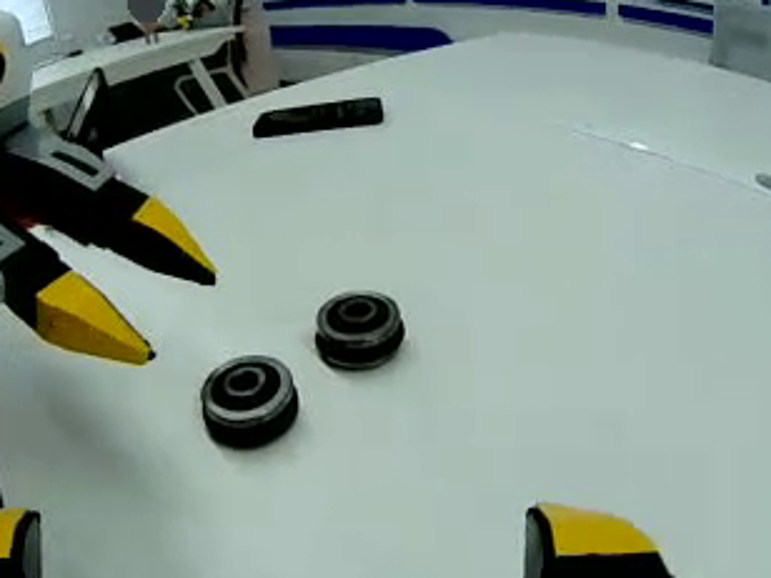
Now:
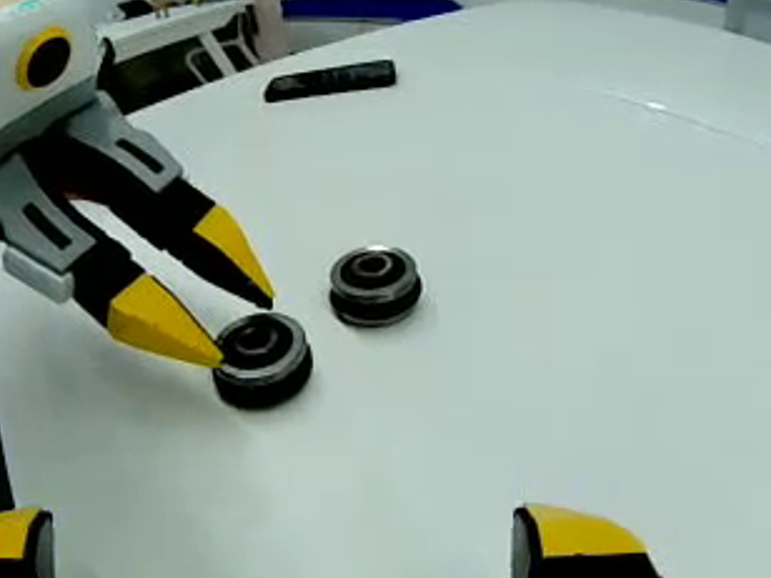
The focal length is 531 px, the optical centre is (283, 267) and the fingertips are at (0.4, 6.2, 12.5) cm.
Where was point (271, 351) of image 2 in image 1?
[259, 393]
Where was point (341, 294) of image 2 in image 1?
[327, 338]
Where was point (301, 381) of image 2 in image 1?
[288, 422]
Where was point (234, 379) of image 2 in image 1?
[223, 419]
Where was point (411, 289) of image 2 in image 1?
[395, 332]
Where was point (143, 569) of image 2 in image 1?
out of view
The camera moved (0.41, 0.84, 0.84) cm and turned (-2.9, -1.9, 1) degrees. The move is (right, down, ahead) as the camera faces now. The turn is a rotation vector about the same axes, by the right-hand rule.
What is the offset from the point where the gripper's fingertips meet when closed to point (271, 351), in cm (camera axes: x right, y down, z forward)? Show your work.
In image 1: (259, 393)
Lens distortion: too large to triangulate
Estimated depth ≈ 21.7 cm
Right of the camera = (x - centre x) × depth / focal length = (271 - 283) × 21.7 / 531 = -0.5 cm
Down from the camera = (y - centre y) × depth / focal length = (351 - 267) × 21.7 / 531 = 3.4 cm
Offset = (right, down, depth) - fingertips = (-0.5, 3.4, 21.7) - (0.4, 6.2, 12.5) = (-0.9, -2.8, 9.2) cm
Between the fingers? no
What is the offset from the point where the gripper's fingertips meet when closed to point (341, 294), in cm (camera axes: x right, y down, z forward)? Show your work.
In image 1: (327, 338)
Lens distortion: too large to triangulate
Estimated depth ≈ 24.7 cm
Right of the camera = (x - centre x) × depth / focal length = (341 - 283) × 24.7 / 531 = 2.7 cm
Down from the camera = (y - centre y) × depth / focal length = (294 - 267) × 24.7 / 531 = 1.3 cm
Offset = (right, down, depth) - fingertips = (2.7, 1.3, 24.7) - (0.4, 6.2, 12.5) = (2.3, -4.9, 12.2) cm
Between the fingers? no
